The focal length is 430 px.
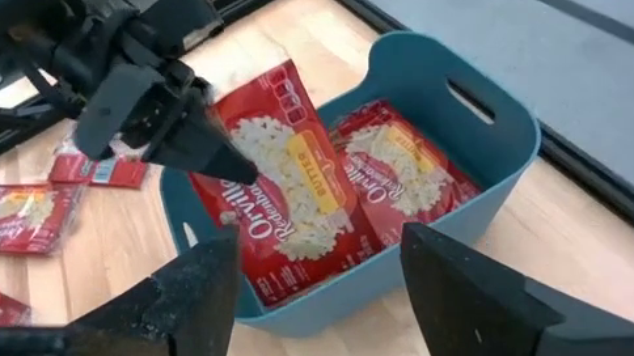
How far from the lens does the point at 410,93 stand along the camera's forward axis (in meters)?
0.428

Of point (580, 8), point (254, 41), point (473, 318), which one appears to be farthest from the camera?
point (580, 8)

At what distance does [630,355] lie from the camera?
0.048 metres

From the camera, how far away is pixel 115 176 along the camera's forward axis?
1.707 feet

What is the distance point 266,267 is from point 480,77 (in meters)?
0.230

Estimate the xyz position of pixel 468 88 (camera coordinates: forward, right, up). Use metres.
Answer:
(0.373, 0.128, 0.077)

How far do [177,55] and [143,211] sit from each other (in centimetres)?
25.6

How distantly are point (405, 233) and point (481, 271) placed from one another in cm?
2.9

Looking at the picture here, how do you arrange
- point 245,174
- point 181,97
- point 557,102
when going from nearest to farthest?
point 181,97
point 245,174
point 557,102

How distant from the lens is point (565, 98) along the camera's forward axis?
1455mm

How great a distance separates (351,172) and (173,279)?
0.349 m

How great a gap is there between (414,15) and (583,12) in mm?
614

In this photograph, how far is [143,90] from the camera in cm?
21.4

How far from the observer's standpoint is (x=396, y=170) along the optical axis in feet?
1.314

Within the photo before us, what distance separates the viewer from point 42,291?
1.485 feet

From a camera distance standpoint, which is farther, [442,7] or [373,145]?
[442,7]

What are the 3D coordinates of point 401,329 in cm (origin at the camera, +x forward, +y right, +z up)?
(36.1, 6.9, -12.5)

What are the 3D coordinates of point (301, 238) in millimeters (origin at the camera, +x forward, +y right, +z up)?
(326, -12, -46)

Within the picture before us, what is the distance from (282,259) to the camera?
0.330m

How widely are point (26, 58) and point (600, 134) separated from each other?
1514 mm

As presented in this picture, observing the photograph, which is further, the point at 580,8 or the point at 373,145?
the point at 580,8

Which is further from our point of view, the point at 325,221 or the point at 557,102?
the point at 557,102

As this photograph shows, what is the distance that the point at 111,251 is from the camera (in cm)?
46.5
